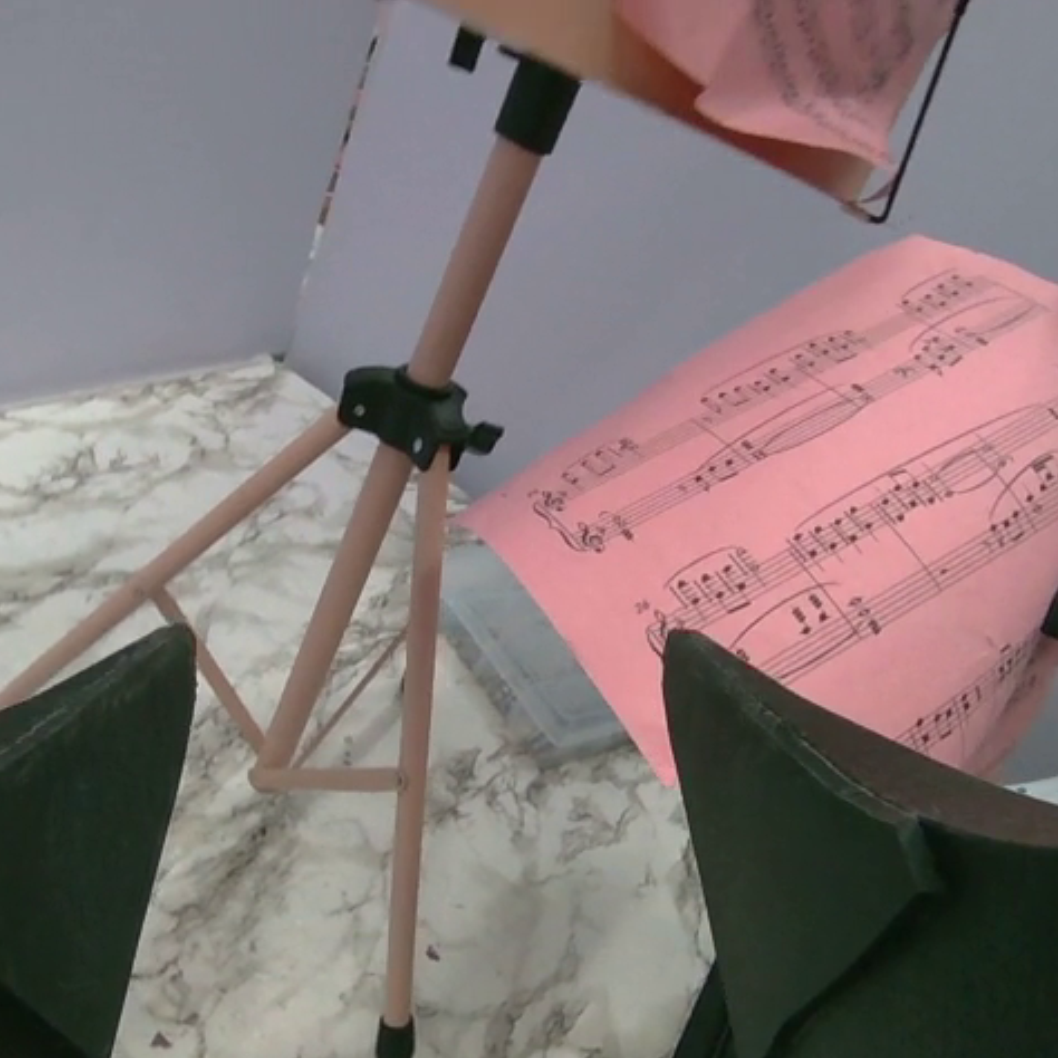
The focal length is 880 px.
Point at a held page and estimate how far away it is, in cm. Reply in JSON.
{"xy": [862, 505], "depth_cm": 23.4}
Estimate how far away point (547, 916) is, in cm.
54.6
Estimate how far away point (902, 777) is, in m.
0.083
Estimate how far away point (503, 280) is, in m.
0.892
